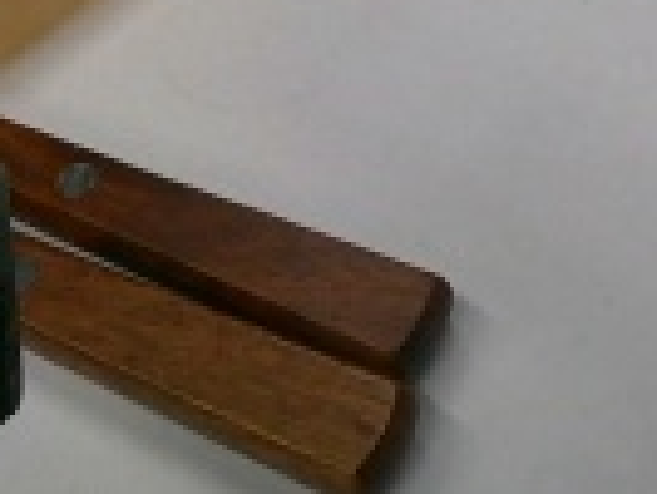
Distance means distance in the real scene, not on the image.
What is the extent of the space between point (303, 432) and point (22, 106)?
0.090 m

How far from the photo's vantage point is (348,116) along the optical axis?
179 millimetres

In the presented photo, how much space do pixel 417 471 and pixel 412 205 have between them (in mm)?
43

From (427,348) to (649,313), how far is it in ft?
0.103

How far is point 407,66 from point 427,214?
0.032 metres

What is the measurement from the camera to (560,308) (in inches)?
5.98

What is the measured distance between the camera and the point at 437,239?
0.531 feet

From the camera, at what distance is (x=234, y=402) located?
14.2 centimetres

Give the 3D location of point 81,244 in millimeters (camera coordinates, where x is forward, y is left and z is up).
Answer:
(167, 37, 1)

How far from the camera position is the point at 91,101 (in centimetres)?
19.1

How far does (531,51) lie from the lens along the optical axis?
18.1cm

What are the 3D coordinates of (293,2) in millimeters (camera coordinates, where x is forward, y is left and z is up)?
(197, 6, 46)

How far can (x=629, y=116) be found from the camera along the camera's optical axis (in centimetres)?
16.9

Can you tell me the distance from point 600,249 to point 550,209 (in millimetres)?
10

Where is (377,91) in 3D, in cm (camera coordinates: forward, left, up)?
(18.2, -0.9, 2.7)

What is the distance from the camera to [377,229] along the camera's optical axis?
16.5 cm

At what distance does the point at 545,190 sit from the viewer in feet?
0.538

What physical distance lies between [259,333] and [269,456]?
0.052 feet
